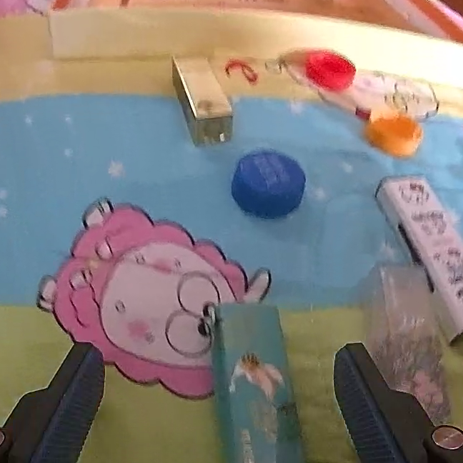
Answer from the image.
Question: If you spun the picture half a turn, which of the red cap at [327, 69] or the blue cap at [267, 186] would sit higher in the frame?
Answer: the blue cap

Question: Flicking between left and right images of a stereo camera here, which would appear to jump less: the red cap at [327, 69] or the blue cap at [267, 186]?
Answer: the red cap

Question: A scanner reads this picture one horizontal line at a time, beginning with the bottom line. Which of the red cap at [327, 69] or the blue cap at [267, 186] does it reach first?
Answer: the blue cap

